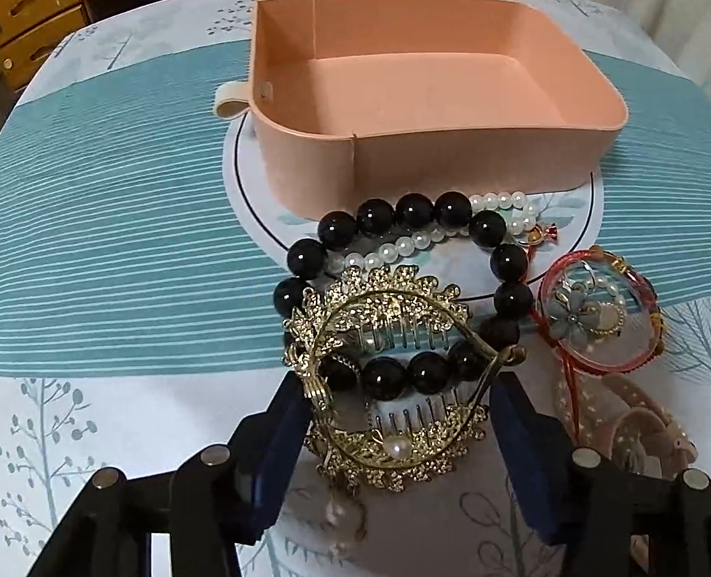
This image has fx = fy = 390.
the spot at pixel (702, 388) z distance from camera = 13 cm
the spot at pixel (524, 57) z distance from camera = 22 cm
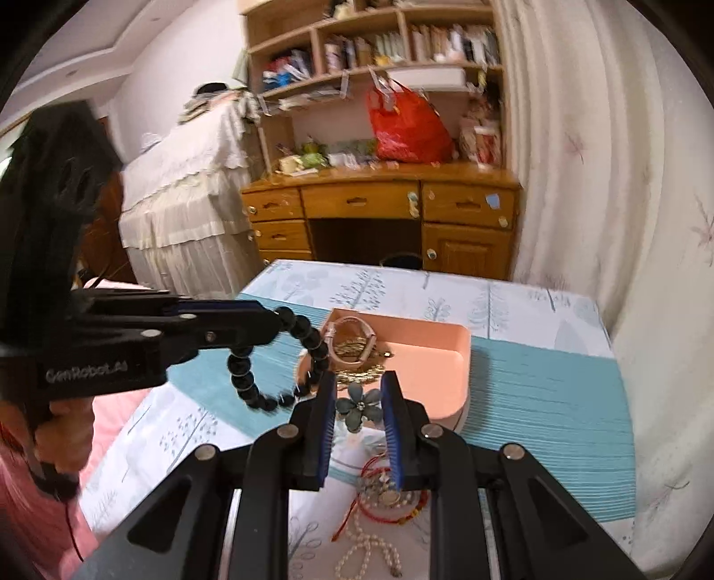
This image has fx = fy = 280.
the spot at pixel (172, 228) z distance from camera = 132 cm
the spot at pixel (331, 113) z distance from camera = 125 cm
